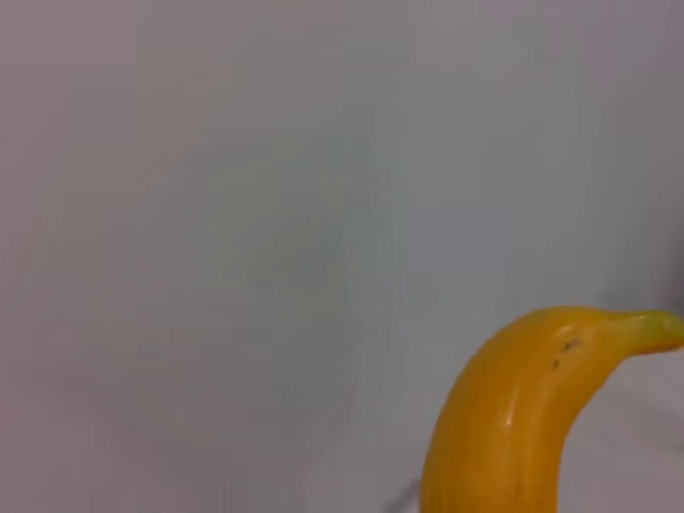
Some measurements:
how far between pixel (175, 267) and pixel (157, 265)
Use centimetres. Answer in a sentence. The distance of pixel (175, 267) from pixel (157, 265) is about 0.9 cm.
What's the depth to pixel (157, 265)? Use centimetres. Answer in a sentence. Pixel (157, 265) lies at roughly 28.9 cm from the camera.
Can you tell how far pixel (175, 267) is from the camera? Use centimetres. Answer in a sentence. Seen from the camera, pixel (175, 267) lies at a depth of 29.5 cm.
